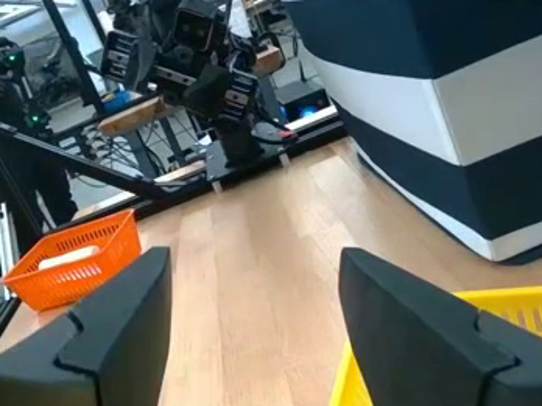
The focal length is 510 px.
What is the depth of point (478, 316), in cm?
7.2
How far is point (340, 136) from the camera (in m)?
0.747
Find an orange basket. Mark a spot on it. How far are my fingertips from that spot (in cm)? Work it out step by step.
Where the fingertips would meet: at (263, 269), depth ≈ 10.9 cm
Orange basket: at (49, 288), depth ≈ 58.7 cm
Ahead = object depth - fingertip depth = 58.7 - 10.9 = 47.8 cm
Right of the fingertips ≈ -20.2 cm
Down from the fingertips ≈ 10.4 cm
Straight-line distance = √(ahead² + right² + down²) = √(47.8² + (-20.2)² + 10.4²) = 52.9 cm
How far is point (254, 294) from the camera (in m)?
0.466
